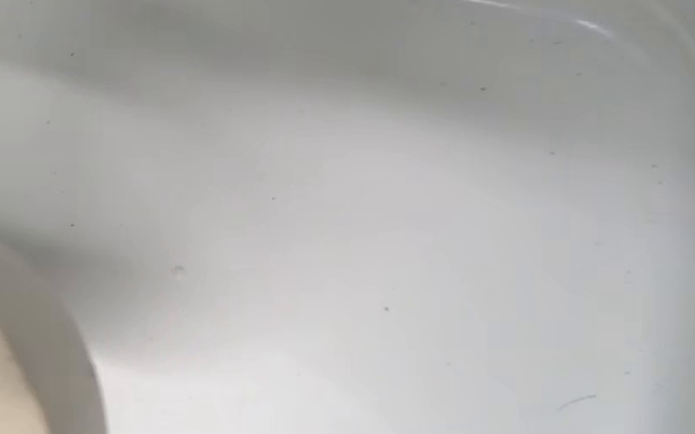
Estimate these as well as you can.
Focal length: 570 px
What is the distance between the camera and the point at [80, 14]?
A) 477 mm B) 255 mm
B
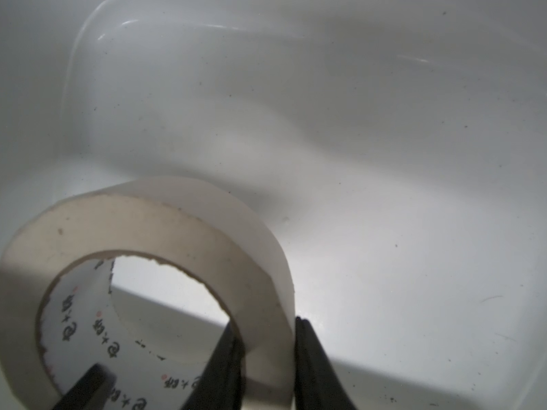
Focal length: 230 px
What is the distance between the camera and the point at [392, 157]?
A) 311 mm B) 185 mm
B
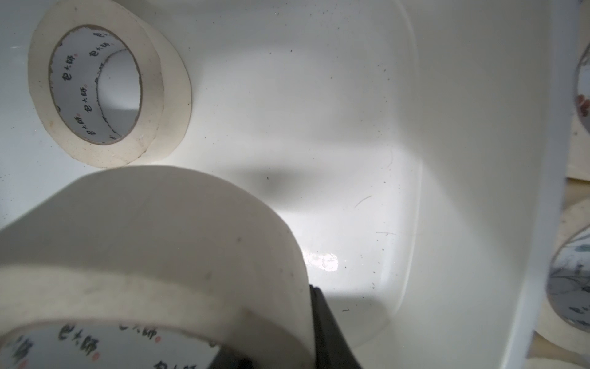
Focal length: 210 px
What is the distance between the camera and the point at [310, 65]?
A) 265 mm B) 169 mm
B
